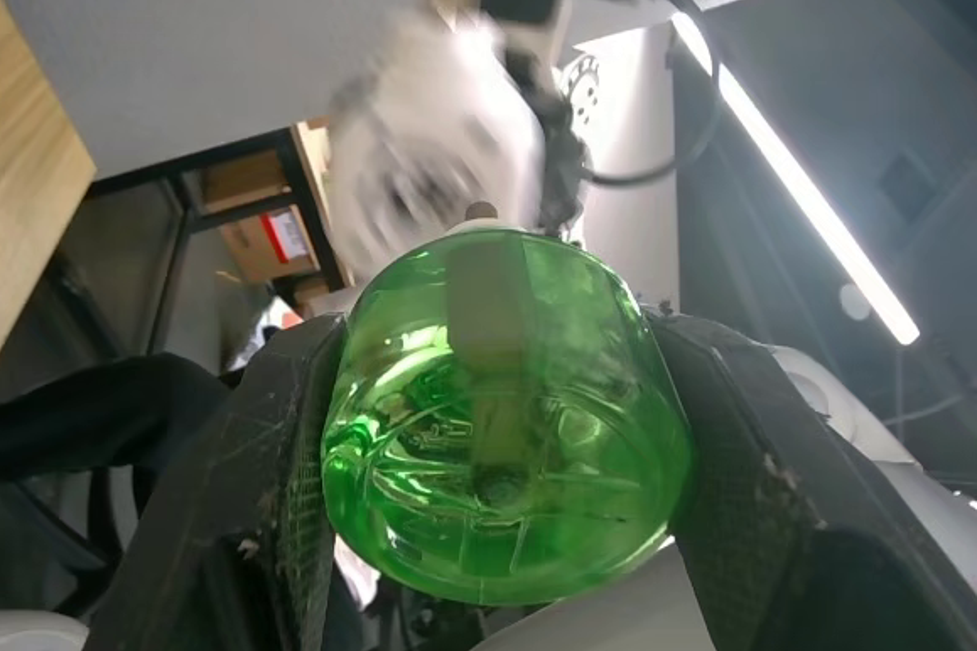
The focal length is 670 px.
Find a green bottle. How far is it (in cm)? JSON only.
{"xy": [507, 449], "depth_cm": 7.7}
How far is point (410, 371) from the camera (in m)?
0.076
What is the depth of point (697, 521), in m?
0.075
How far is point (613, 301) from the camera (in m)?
0.088
